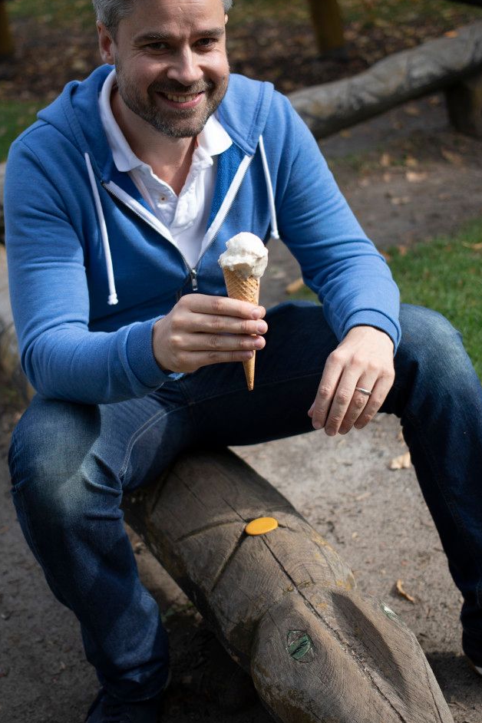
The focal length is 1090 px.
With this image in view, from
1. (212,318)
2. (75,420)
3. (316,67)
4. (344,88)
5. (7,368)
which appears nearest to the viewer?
(212,318)

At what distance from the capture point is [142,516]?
2.70 metres

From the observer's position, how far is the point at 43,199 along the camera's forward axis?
248cm

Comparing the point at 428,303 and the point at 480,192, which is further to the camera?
the point at 480,192

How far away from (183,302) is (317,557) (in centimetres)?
68

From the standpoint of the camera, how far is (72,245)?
8.21 ft

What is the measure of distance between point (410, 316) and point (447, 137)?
467 cm

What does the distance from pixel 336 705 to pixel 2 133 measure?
739 centimetres

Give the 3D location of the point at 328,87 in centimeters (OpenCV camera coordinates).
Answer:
(52, -163, 645)

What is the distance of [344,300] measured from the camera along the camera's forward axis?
247cm

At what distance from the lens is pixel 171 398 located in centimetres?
262

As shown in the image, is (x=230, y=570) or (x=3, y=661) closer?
(x=230, y=570)

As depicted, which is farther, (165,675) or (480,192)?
(480,192)

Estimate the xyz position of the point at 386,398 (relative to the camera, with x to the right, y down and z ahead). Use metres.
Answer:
(0.33, 0.08, 2.48)

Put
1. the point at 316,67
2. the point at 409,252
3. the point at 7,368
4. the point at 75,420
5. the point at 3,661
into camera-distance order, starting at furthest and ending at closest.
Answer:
1. the point at 316,67
2. the point at 409,252
3. the point at 7,368
4. the point at 3,661
5. the point at 75,420

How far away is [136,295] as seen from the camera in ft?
8.58

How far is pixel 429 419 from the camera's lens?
95.1 inches

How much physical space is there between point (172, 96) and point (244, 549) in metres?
1.03

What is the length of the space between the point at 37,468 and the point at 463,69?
498 centimetres

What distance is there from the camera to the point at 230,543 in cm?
246

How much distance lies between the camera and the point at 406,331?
8.07 feet

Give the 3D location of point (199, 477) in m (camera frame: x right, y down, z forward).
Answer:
(-0.10, 0.28, 2.66)

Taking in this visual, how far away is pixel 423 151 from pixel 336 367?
485 centimetres
